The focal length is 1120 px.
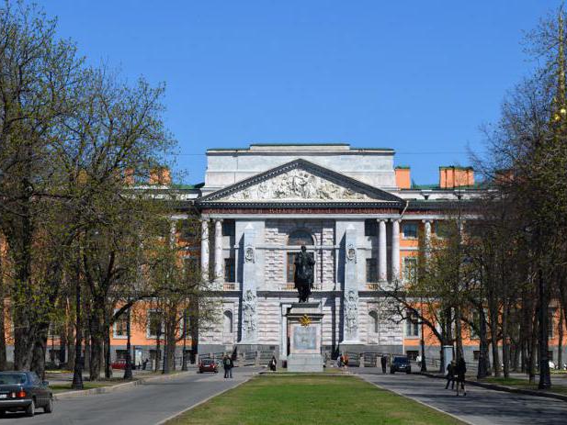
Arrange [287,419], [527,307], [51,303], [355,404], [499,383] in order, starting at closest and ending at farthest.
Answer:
[287,419] < [355,404] < [51,303] < [499,383] < [527,307]

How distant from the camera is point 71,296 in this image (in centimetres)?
7477

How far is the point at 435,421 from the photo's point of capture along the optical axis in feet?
97.8

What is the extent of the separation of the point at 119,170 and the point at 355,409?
2104cm

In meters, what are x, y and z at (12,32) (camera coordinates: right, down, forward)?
(-10.76, -7.15, 44.74)

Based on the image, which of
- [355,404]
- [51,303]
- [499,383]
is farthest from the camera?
[499,383]

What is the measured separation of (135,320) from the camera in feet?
253

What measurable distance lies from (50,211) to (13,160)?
320cm

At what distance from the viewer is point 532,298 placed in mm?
68972

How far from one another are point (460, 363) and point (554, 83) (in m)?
13.0

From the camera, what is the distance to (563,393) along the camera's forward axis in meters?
49.3

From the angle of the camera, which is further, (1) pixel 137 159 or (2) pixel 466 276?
(2) pixel 466 276

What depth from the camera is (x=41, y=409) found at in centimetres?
3996

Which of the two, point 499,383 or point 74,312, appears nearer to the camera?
point 74,312

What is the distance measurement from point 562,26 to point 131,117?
23549 mm

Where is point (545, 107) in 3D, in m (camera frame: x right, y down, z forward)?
(11.55, -4.62, 49.45)

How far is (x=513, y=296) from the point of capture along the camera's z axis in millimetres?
69920

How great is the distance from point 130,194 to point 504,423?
101 feet

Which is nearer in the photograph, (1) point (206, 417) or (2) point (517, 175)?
(1) point (206, 417)

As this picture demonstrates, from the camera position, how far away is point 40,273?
184 ft

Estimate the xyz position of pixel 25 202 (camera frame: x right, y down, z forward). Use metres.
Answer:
(-10.14, -0.40, 44.23)

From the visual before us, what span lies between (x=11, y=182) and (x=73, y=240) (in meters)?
6.30

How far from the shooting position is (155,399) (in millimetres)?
45086
